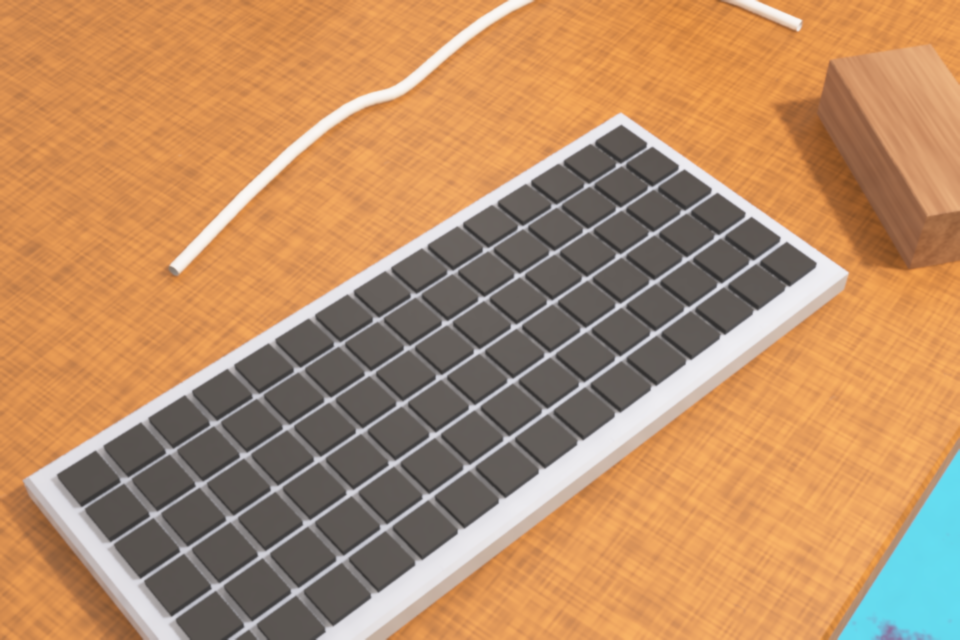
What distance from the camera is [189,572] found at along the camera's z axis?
475 mm

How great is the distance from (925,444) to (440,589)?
0.192 metres

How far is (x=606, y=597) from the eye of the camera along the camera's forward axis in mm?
488

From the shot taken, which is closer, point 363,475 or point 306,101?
point 363,475

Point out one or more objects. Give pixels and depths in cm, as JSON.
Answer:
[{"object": "block", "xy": [901, 145], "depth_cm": 59.0}]

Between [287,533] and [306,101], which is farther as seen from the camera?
[306,101]

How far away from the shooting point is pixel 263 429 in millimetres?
514

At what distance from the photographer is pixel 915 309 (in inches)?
22.59

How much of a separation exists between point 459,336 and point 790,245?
142 millimetres

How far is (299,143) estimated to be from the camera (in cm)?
63.1

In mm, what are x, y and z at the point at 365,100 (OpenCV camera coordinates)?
(-53, -101, 651)

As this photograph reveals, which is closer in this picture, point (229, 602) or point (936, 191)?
point (229, 602)

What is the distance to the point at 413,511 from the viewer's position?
0.491 metres

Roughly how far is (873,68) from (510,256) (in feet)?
0.622

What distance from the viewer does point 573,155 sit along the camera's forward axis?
60.9 centimetres

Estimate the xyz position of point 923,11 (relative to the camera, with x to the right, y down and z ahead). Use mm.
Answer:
(220, -153, 702)

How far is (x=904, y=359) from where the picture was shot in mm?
557

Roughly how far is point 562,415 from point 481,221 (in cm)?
10.4
